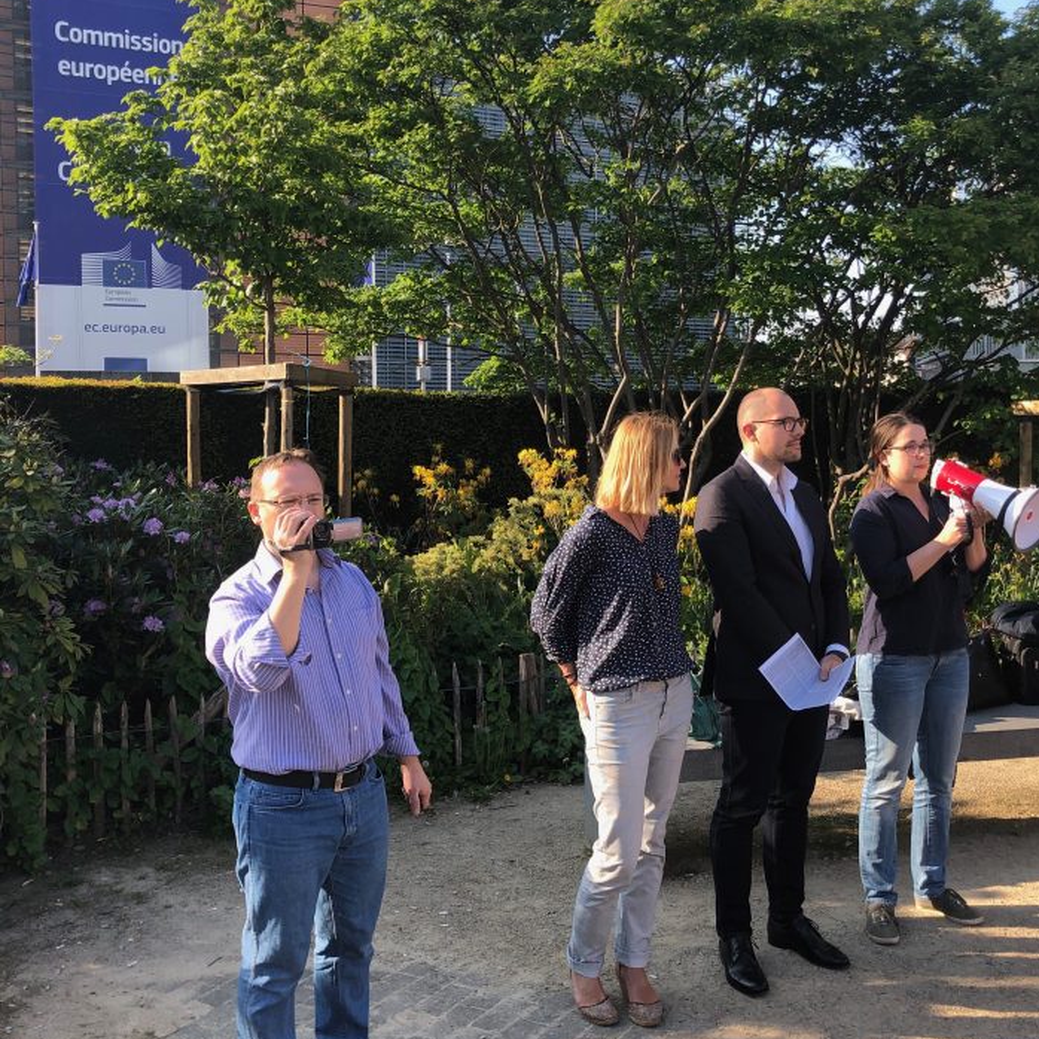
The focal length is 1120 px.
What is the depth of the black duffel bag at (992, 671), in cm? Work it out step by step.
Edges: (983, 630), (990, 709)
Actual span ≈ 36.1 cm
Apparent span = √((990 - 983)² + (709 - 630)²) = 79 px
Distance from the camera = focal length × actual span / apparent span = 1120 × 36.1 / 79 = 511.8 cm
